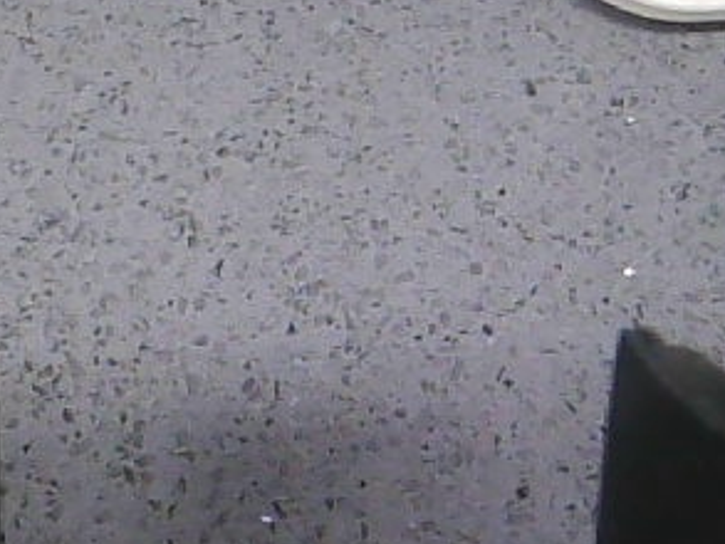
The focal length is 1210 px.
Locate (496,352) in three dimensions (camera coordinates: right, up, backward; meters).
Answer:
(0.027, -0.016, -0.251)

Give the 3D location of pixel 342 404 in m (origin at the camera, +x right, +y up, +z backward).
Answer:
(-0.004, -0.026, -0.242)

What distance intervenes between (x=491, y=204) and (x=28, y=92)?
10.3 cm

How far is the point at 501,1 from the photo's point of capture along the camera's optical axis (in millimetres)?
283

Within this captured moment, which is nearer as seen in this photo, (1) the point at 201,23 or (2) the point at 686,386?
(2) the point at 686,386

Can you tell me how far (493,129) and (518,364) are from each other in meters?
0.054

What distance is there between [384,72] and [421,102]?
0.011 m

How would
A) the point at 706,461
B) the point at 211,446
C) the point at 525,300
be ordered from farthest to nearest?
the point at 525,300, the point at 211,446, the point at 706,461

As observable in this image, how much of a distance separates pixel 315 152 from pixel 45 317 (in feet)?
0.219

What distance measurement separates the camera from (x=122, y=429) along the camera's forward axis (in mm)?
234

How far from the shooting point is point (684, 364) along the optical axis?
0.108 m

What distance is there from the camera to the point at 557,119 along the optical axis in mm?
274

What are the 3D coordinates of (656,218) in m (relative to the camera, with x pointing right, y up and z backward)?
(0.064, 0.012, -0.268)

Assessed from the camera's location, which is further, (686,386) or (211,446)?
(211,446)

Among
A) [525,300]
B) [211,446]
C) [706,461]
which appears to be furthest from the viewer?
[525,300]

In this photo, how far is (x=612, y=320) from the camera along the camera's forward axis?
25.8cm

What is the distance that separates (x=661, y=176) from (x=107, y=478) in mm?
135

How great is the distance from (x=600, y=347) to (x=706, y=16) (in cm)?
8.5

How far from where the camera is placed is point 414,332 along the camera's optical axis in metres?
0.250

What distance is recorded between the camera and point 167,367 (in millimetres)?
240

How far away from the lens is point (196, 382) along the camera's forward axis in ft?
0.786

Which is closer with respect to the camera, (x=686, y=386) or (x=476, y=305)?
(x=686, y=386)

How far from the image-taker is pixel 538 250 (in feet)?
0.857
